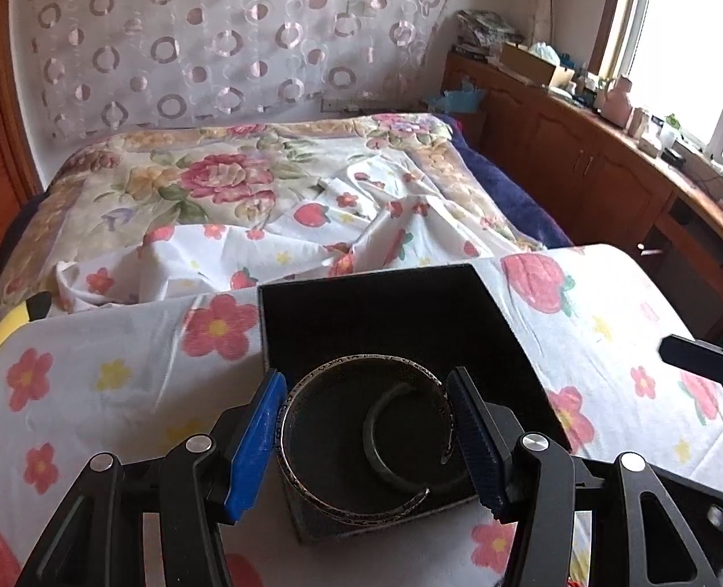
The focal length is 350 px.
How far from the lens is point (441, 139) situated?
3.590ft

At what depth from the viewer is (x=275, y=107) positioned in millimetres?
1701

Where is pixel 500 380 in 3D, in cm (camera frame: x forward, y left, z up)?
(18.3, -7.8, -5.0)

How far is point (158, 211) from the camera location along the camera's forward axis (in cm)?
72.0

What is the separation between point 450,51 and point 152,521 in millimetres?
2324

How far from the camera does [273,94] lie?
163.6 centimetres

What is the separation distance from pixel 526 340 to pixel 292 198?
0.684 meters

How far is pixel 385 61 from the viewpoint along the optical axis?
1647mm

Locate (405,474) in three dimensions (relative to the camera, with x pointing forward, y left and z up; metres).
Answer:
(0.169, -0.023, -0.097)

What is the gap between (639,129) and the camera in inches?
40.41

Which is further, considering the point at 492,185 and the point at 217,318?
the point at 492,185

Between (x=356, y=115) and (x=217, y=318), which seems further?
(x=356, y=115)

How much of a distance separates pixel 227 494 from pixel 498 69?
6.499ft

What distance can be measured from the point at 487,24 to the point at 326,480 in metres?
2.206

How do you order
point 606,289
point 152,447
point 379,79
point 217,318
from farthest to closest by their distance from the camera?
point 379,79 → point 606,289 → point 217,318 → point 152,447

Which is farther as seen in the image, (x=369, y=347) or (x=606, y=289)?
(x=606, y=289)

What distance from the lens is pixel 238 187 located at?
824 mm

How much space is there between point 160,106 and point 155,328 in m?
1.815

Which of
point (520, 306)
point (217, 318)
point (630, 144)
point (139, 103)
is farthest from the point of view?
point (139, 103)

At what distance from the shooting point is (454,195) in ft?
2.906

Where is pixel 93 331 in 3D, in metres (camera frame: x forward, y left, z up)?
(0.206, 0.203, -0.030)

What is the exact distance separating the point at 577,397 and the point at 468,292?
0.403 feet

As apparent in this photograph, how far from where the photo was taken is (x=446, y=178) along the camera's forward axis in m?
0.951
